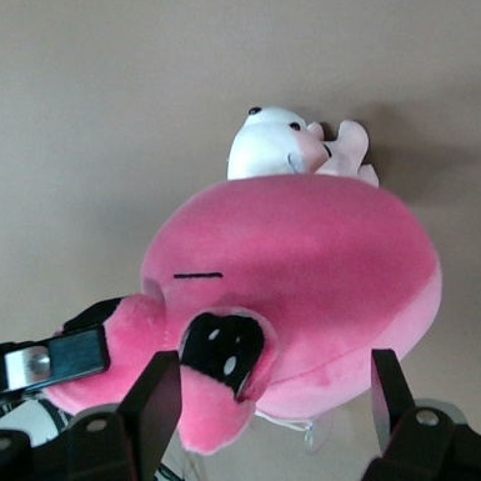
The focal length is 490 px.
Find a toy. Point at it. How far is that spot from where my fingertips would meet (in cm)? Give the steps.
Where the fingertips would meet: pixel (275, 369), depth ≈ 16.4 cm
Toy: pixel (276, 277), depth ≈ 20.2 cm
Forward = object depth - fingertip depth = 20.2 - 16.4 = 3.8 cm
Right of the fingertips ≈ -0.2 cm
Down from the fingertips ≈ -2.4 cm
Distance = √(forward² + right² + down²) = √(3.8² + (-0.2)² + (-2.4)²) = 4.5 cm
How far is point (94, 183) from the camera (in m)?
0.88
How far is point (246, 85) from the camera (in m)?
0.63
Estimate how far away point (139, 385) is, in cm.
13.1
